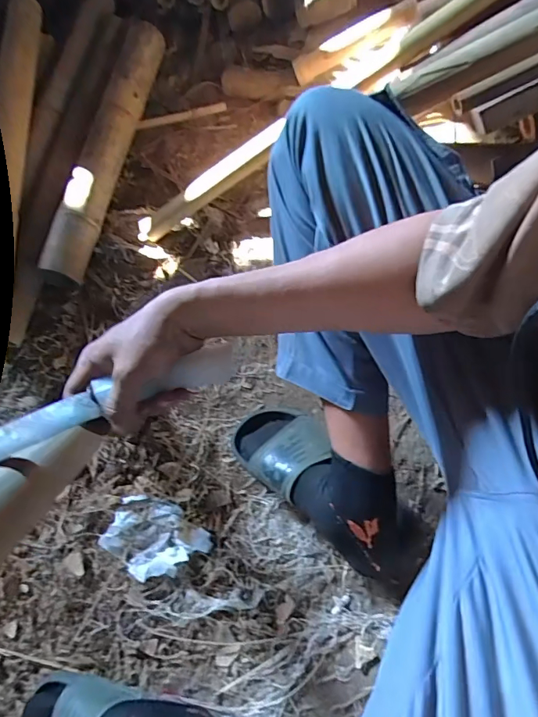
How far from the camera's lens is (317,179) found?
17.59 inches

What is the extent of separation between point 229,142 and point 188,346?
726 mm

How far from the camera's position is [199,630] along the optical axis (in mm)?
644

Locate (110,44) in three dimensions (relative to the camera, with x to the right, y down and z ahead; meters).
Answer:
(-0.403, -0.800, 1.148)

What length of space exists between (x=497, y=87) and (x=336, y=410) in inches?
18.88

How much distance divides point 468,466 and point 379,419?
14.0cm

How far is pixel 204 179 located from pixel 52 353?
41.3 centimetres

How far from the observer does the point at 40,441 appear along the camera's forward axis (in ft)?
1.266

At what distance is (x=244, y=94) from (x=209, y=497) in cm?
90.5

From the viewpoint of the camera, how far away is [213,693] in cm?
61.8

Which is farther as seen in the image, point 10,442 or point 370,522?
point 370,522

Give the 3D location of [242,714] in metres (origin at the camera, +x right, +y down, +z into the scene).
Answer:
(-0.036, 0.476, 0.602)

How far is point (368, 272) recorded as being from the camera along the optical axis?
346 millimetres

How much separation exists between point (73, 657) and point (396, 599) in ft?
1.564

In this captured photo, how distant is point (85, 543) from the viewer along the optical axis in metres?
0.693

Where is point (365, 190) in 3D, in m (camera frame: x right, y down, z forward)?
(0.093, -0.162, 0.432)

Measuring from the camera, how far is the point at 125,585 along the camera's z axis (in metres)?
0.675

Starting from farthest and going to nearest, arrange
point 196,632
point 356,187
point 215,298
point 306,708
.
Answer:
point 196,632 > point 306,708 > point 356,187 > point 215,298

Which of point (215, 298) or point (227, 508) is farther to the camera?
point (227, 508)

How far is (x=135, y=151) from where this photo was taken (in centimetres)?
100.5

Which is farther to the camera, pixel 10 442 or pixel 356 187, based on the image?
pixel 356 187

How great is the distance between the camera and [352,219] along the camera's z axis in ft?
1.431

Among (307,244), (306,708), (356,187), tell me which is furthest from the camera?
(306,708)
